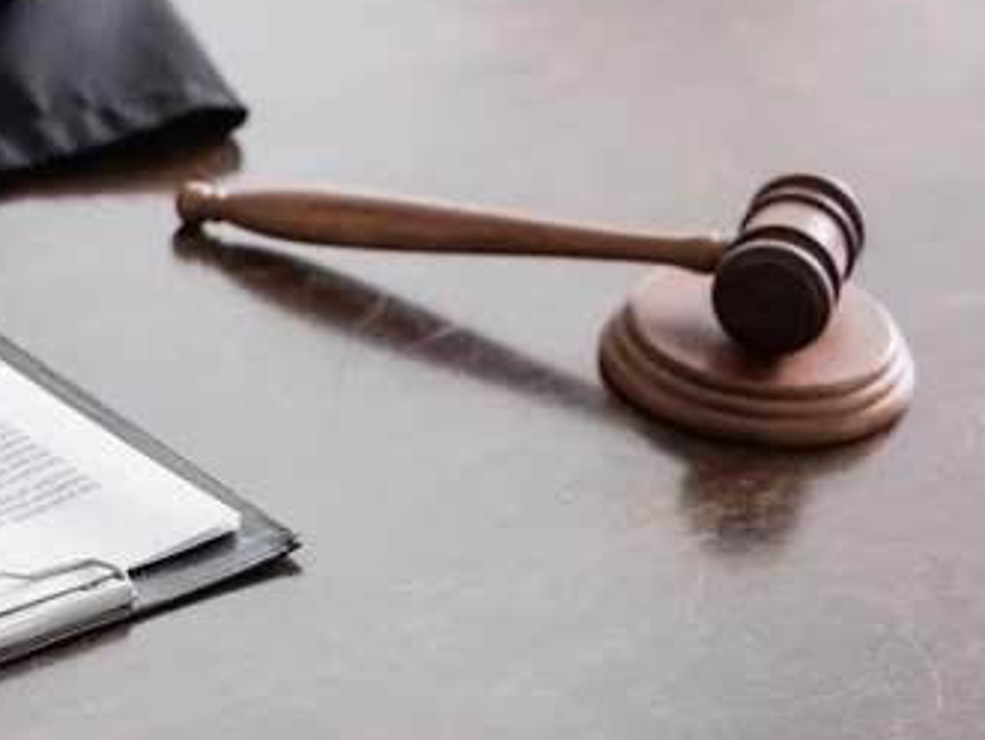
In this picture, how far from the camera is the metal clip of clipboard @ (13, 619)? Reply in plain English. From the viewpoint of this photo, the metal clip of clipboard @ (13, 619) is 5.0ft away.
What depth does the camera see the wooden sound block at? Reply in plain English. Looking through the camera, the wooden sound block is about 5.6ft away.
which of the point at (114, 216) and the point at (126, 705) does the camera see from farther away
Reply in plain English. Between the point at (114, 216) and the point at (126, 705), the greater distance from the camera belongs to the point at (114, 216).
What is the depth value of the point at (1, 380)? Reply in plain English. In this image, the depth of the point at (1, 380) is roughly 5.6ft.
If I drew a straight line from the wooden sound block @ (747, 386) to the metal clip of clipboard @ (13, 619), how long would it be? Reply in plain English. The 3D distance between the wooden sound block @ (747, 386) and the metal clip of clipboard @ (13, 619) comes to 1.1ft.
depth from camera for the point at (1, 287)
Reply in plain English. Along the camera's viewing axis, the point at (1, 287) is 5.8ft out.
